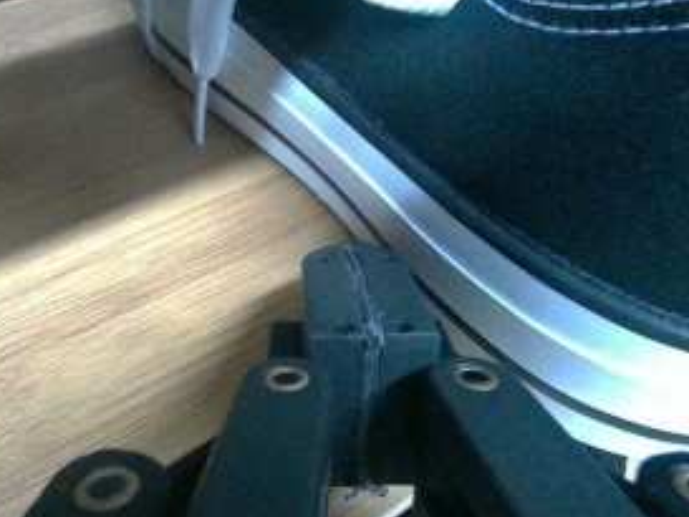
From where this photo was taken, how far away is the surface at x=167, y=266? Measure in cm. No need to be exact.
12 cm
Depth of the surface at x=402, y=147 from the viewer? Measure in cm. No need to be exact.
12 cm
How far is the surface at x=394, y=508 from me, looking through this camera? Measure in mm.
82 mm
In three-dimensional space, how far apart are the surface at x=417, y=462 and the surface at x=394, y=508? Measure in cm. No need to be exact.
1 cm
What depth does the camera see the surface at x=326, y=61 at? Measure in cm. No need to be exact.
12 cm
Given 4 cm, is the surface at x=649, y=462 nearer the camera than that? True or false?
False
